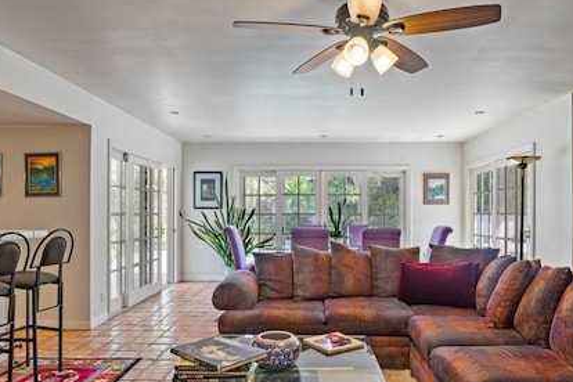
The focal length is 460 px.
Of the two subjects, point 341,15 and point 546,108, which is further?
point 546,108

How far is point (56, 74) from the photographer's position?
4.05m

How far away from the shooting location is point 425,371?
2.75 metres

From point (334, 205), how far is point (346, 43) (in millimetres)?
5626

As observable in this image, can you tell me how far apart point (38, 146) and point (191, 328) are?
94.2 inches

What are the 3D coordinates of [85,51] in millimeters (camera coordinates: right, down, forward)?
(-1450, -998, 3451)

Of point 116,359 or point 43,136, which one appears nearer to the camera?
point 116,359

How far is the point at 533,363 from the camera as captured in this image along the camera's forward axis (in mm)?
2129

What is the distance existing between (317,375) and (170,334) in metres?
2.61

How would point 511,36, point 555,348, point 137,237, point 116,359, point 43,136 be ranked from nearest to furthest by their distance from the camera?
1. point 555,348
2. point 511,36
3. point 116,359
4. point 43,136
5. point 137,237

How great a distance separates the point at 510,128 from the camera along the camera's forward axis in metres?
5.95

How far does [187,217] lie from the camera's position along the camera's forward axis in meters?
7.89

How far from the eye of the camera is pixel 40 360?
3640 millimetres

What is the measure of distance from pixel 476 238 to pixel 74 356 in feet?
20.0

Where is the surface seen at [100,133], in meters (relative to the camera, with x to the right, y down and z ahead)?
(-1.94, -0.59, 4.95)

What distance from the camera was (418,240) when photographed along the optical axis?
307 inches

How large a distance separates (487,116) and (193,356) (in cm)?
488

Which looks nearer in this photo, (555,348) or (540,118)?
(555,348)

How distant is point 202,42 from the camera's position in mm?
3214

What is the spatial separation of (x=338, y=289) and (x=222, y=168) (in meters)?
4.55

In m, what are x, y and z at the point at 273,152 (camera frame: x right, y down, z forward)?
(-0.22, -0.63, 7.92)

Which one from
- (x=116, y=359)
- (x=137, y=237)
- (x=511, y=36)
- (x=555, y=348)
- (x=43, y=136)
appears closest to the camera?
(x=555, y=348)

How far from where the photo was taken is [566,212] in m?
4.46
